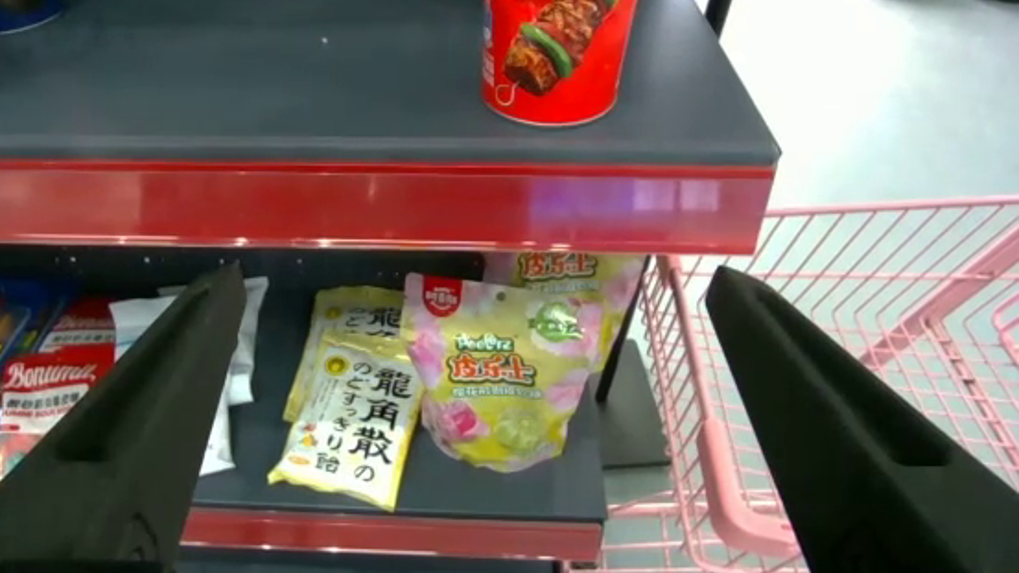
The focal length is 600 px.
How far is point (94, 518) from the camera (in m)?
0.070
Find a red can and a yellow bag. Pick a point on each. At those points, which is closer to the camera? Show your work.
Red can: at (559, 17), depth: about 24.0 cm
Yellow bag: at (345, 454), depth: about 62.0 cm
Comparison: 24.0 < 62.0
Closer to the camera: red can
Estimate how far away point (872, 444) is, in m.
0.084
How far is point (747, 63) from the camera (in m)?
2.124
